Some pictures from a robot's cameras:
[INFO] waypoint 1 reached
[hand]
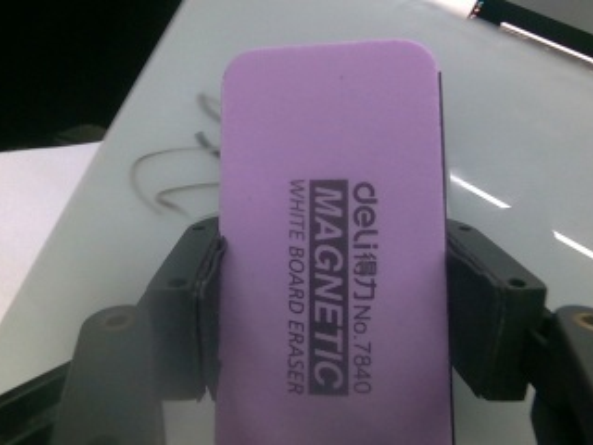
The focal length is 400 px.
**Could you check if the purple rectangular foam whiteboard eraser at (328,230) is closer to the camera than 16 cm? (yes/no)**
Yes

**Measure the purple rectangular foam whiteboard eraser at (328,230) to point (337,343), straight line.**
2.3 cm

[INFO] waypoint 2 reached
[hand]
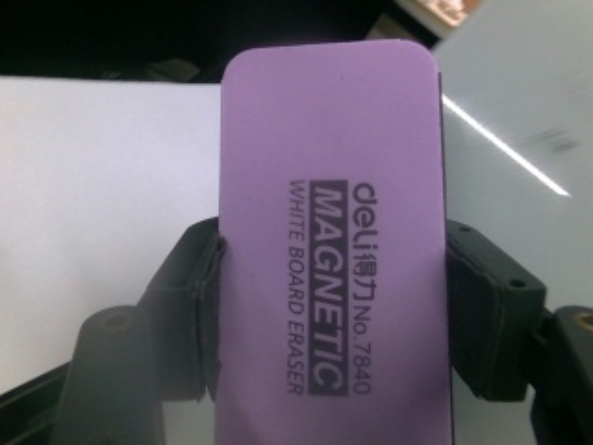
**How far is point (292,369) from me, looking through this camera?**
8.5 cm

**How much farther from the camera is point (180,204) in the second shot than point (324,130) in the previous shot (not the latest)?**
23.8 cm

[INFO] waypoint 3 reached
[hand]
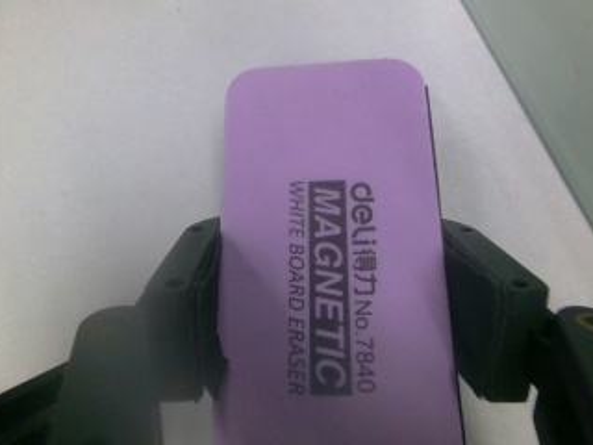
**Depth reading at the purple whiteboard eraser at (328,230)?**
8.3 cm

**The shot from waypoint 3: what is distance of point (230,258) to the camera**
8.4 cm

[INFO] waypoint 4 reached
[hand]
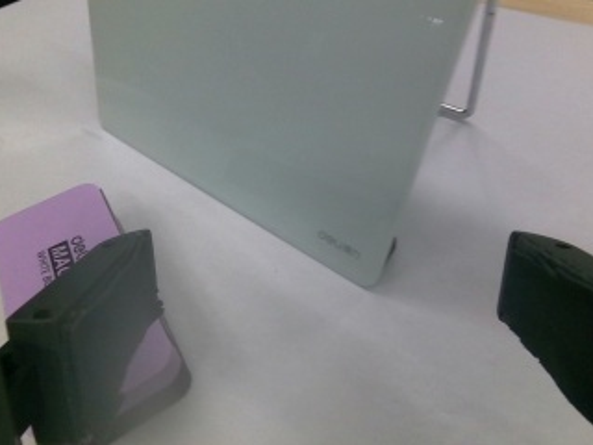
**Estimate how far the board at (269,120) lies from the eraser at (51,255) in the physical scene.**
10.8 cm

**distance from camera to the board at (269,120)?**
17.6 cm

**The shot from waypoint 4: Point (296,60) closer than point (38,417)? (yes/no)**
No

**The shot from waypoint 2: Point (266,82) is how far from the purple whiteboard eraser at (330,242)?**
3.9 cm

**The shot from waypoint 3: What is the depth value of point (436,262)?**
8.0 cm

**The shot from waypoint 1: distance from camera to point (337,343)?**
8.0 cm

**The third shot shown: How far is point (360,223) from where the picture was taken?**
8.3 cm

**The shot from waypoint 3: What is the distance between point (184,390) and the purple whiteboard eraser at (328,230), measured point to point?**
4.1 cm

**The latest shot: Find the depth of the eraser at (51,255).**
16.5 cm

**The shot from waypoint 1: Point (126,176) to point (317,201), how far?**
10.2 cm

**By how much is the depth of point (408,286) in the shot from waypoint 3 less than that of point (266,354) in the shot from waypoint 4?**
8.3 cm

